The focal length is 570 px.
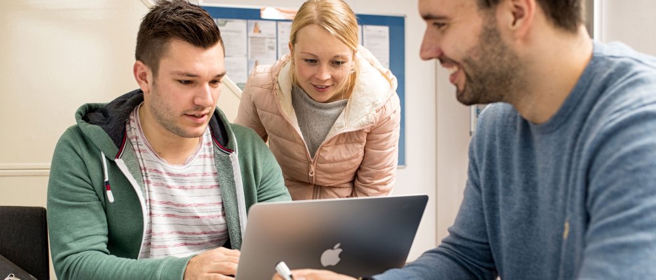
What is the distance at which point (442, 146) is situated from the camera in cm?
378

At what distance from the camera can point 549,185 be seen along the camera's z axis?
2.95 ft

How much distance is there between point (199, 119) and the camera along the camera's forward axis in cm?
143

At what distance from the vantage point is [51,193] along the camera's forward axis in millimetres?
1316

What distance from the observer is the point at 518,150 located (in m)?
0.97

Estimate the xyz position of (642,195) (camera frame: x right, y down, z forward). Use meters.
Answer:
(0.37, 0.07, 0.68)

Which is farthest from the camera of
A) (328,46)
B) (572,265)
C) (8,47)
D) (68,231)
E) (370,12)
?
(370,12)

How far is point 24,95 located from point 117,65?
36cm

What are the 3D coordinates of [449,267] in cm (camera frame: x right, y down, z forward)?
(23, 25, 109)

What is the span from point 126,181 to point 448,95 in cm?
274

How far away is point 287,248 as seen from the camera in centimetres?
104

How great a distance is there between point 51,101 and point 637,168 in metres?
2.08

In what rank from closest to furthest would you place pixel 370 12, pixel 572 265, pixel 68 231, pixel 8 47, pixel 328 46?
pixel 572 265
pixel 68 231
pixel 328 46
pixel 8 47
pixel 370 12

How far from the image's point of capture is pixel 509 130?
1.01m

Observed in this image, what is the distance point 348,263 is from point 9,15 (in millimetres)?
1748

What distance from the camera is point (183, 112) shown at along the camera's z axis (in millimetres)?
1415

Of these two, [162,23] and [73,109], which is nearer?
[162,23]

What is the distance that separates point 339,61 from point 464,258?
76 cm

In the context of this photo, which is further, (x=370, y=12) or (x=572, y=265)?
(x=370, y=12)

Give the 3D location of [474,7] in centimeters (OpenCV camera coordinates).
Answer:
(23, -20, 88)

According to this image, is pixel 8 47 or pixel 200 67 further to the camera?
pixel 8 47

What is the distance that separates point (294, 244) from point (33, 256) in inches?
31.1

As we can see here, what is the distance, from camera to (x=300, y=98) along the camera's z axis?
1.83m
